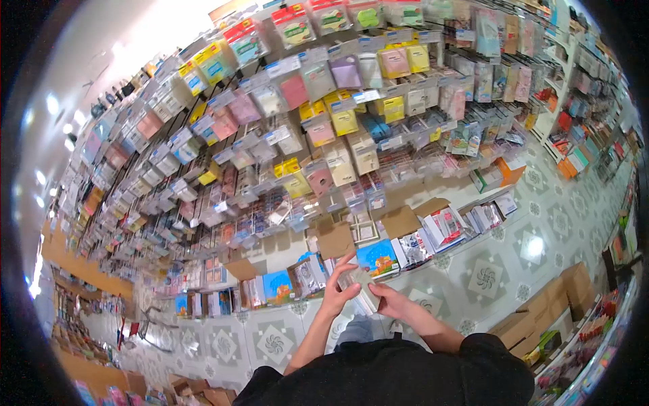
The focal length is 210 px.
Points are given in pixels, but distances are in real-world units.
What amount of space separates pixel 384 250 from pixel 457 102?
3.279 ft

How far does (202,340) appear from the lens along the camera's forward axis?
1498 mm

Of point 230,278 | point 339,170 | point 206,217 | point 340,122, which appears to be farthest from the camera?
point 230,278

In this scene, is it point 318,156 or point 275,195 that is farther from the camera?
point 275,195

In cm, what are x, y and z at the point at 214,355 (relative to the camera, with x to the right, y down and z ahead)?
(-120.9, 150.8, 140.0)

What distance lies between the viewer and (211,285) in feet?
5.01

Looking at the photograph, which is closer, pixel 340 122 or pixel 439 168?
pixel 340 122

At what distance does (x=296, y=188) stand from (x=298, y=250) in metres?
0.81

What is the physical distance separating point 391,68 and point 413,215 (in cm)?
102.3

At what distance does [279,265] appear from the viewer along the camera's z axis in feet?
5.15

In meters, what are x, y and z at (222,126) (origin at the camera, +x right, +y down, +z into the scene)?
(-0.378, -0.265, 0.592)

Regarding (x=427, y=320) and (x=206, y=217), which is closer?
(x=427, y=320)

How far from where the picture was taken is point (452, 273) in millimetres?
1325

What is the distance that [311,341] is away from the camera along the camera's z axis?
0.40 m

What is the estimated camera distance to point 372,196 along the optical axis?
1075 mm

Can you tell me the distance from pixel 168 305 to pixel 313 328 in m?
2.50

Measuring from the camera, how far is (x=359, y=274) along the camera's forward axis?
0.46 meters

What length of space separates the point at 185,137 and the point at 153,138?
284mm

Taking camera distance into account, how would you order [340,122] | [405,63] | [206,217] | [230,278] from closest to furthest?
[405,63]
[340,122]
[206,217]
[230,278]

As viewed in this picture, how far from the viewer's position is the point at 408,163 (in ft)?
3.65

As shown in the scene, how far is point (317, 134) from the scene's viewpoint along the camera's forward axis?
724mm

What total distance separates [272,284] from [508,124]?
1972 millimetres

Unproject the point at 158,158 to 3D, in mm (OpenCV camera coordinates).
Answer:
(-635, -167, 529)
